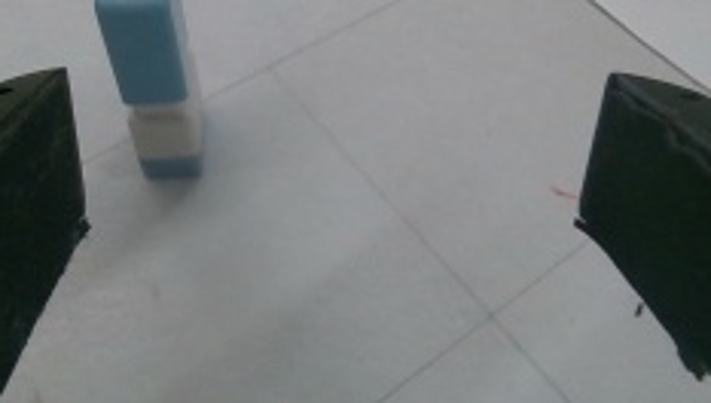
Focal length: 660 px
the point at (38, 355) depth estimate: 14.1 cm
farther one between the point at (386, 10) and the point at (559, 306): the point at (386, 10)
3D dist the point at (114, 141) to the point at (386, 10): 9.2 cm
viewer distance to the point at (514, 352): 15.5 cm
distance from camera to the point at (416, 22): 20.4 cm
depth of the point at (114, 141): 17.1 cm
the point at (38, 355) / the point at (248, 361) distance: 4.6 cm
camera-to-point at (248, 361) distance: 14.7 cm
